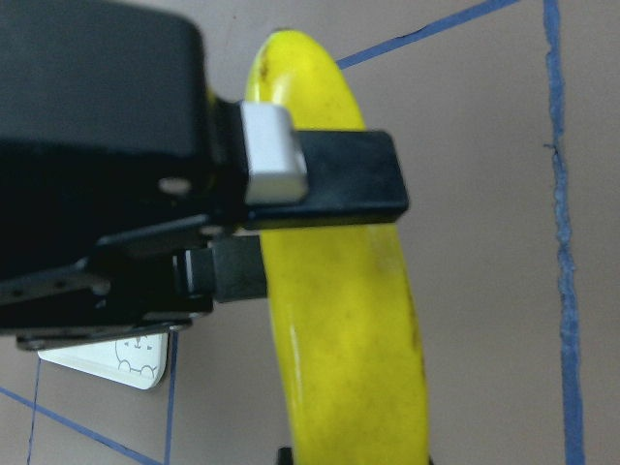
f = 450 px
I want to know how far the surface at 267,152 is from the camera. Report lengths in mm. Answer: 84 millimetres
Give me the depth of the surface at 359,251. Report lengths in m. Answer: 0.124 metres
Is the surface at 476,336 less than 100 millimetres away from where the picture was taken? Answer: no
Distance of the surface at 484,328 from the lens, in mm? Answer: 292 millimetres
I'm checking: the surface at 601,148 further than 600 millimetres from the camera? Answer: no
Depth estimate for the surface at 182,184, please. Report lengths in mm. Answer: 74 millimetres
